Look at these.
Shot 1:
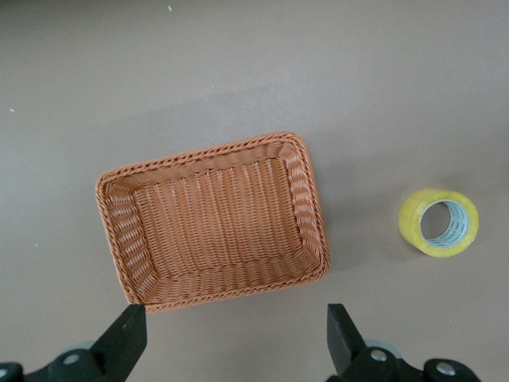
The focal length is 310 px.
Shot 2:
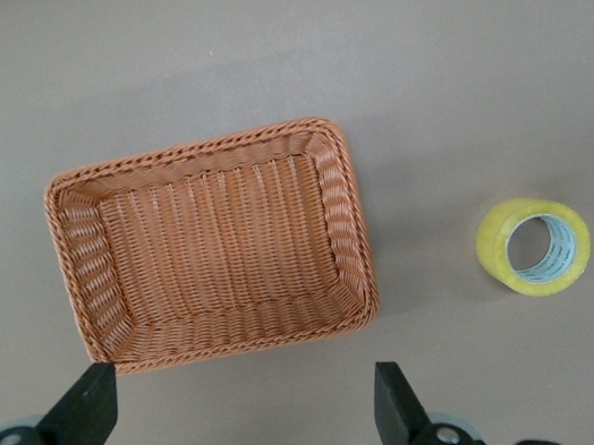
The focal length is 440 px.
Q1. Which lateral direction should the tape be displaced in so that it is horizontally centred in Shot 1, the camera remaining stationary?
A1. left

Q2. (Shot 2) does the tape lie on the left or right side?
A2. right

